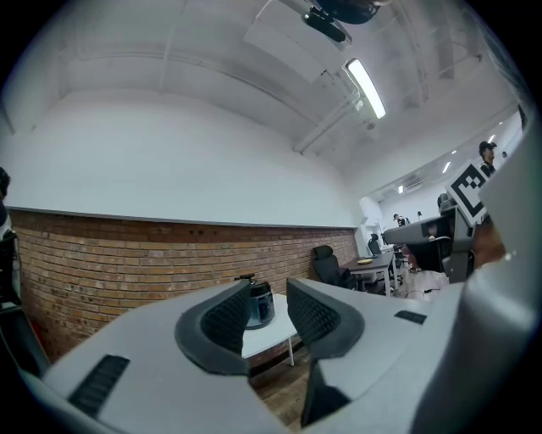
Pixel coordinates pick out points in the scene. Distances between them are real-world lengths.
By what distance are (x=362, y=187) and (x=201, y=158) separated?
3358 millimetres

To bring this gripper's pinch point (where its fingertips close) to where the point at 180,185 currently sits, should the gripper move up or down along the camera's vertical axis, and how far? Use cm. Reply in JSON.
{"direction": "up", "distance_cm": 28.7}

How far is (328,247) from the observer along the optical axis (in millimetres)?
1641

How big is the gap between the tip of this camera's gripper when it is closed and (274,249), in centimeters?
124.0

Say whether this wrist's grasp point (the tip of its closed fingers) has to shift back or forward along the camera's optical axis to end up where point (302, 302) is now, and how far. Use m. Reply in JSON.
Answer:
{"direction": "back", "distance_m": 0.029}

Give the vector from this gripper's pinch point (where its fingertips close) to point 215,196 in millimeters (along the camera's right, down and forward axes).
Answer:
(-438, -213, 889)

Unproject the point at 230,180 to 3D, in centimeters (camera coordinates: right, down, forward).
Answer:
(-34.4, -32.0, 113.4)

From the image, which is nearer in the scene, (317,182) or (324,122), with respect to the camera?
(324,122)

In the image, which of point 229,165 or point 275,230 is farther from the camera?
point 275,230

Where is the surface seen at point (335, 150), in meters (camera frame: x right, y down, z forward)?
(1.549, -1.499, 2.559)

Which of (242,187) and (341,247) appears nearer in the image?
(242,187)

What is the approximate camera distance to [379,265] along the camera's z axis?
1.345 m

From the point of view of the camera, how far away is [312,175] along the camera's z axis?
2.108m

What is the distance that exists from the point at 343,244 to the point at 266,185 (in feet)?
6.259

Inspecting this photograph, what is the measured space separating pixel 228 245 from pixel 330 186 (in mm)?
2263

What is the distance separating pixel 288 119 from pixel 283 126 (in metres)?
0.162

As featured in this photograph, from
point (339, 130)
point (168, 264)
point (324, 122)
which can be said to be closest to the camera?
point (168, 264)

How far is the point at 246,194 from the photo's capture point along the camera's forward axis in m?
1.186

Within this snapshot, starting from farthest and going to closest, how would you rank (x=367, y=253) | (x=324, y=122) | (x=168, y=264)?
1. (x=367, y=253)
2. (x=324, y=122)
3. (x=168, y=264)

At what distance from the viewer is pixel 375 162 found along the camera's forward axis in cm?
241.7

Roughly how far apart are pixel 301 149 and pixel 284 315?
2.323 m

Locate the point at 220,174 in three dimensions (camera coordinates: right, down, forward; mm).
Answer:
(-431, -377, 1095)

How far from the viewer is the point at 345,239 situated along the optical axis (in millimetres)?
2322

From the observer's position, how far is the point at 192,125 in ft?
3.560

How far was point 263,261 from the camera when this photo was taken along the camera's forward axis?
1.191m

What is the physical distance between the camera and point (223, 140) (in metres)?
1.264

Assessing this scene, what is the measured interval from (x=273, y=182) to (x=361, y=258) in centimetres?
235.5
